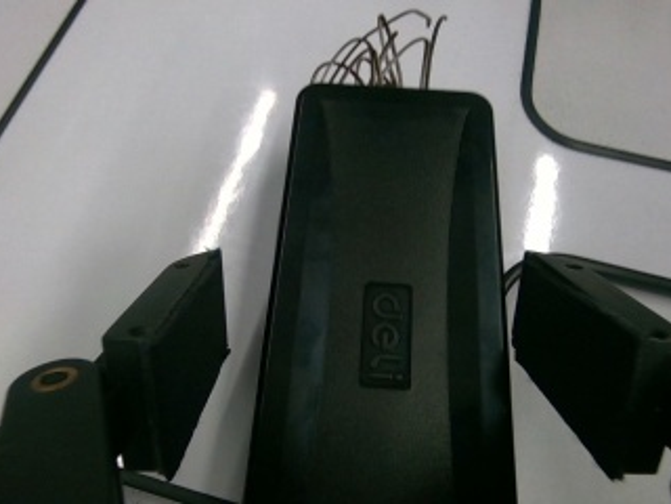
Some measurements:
Say how much deeper pixel (661, 45) sits than pixel (193, 406). Answer in a sentence. How much farther pixel (661, 45) is than pixel (193, 406) from the camera: 0.086 meters.
Could you estimate how far pixel (592, 171) is from the camera? Answer in a sentence. The distance between the lens and pixel (592, 171) is 0.139 meters.
Where along the depth axis is the embossed label seen at (386, 316), counting from the camera? Answer in a sentence. In this image, the depth of the embossed label seen at (386, 316) is roughly 0.094 meters.
